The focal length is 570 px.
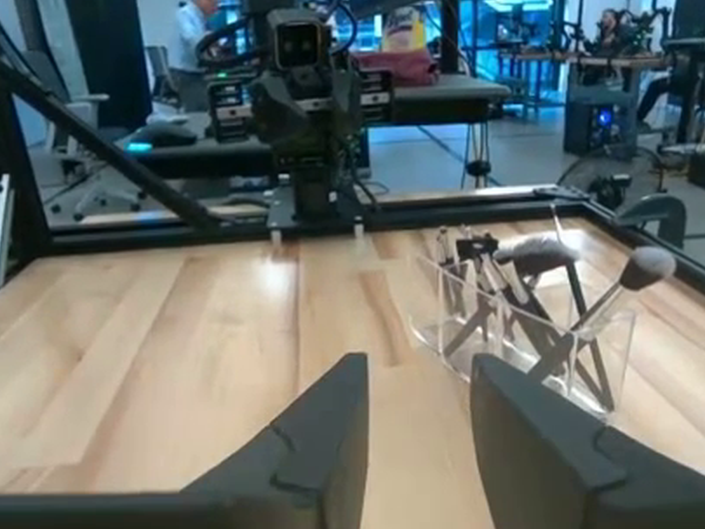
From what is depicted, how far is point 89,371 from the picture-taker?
0.457m

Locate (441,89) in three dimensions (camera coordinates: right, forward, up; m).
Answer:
(0.163, 1.036, 0.320)

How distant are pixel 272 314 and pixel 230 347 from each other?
67 mm

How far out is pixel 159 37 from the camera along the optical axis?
196.25 inches

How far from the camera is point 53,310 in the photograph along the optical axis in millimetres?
573

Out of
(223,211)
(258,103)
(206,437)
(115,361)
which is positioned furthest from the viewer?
(223,211)

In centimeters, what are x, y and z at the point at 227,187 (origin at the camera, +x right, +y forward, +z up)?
(-22.0, 100.6, 13.6)

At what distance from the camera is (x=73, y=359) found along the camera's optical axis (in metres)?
0.476

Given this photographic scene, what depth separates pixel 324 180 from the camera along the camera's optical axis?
716 millimetres

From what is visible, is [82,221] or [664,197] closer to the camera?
[664,197]

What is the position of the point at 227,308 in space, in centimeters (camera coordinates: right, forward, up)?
(-12.2, 55.2, -4.3)

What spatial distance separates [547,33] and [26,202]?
4.585 m

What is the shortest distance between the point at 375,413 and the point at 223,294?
0.842 ft

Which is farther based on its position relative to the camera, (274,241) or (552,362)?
(274,241)

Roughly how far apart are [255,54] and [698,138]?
4.476 metres

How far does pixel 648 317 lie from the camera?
0.488 metres

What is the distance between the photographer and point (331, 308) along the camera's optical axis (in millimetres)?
544

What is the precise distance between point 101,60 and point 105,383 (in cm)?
540.3

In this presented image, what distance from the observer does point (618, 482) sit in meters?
0.059

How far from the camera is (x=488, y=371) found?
9.5cm

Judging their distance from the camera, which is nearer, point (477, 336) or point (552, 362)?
point (552, 362)

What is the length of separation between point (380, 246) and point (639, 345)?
13.15 inches

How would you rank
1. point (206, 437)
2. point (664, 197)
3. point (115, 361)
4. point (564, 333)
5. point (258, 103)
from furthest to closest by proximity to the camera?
point (664, 197)
point (258, 103)
point (115, 361)
point (206, 437)
point (564, 333)
